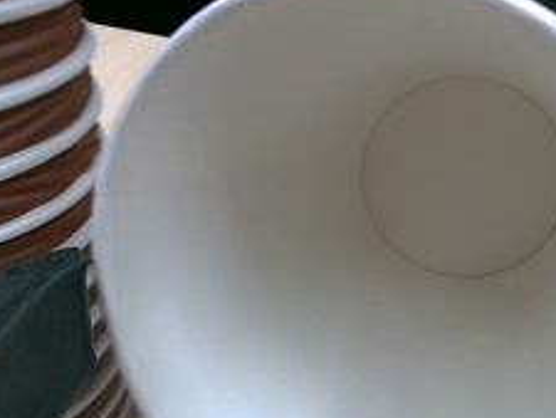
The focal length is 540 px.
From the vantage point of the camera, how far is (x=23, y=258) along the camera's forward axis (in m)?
0.128

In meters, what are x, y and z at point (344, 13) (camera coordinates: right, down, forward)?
(0.010, -0.029, 0.081)

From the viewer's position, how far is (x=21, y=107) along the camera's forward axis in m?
0.114

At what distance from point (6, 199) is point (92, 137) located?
0.033 meters

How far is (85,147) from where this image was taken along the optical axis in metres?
0.140

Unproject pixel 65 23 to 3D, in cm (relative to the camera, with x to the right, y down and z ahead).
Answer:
(-4.7, -4.1, 12.3)

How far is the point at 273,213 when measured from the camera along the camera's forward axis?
12.1cm

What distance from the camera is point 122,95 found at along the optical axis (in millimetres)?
433

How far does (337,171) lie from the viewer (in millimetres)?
131

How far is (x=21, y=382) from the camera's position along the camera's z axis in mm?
64

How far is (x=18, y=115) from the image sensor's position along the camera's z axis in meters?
0.114

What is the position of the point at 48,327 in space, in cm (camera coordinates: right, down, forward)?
(-3.0, 1.5, 7.0)

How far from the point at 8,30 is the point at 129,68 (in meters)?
0.392

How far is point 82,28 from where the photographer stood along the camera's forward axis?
13.4cm

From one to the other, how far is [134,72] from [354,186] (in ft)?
1.260
